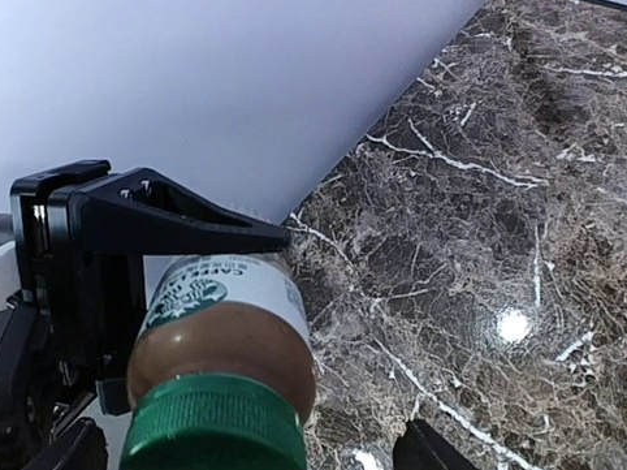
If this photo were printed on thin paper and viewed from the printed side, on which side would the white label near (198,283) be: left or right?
left
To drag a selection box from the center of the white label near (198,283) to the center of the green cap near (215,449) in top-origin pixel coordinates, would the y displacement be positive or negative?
positive
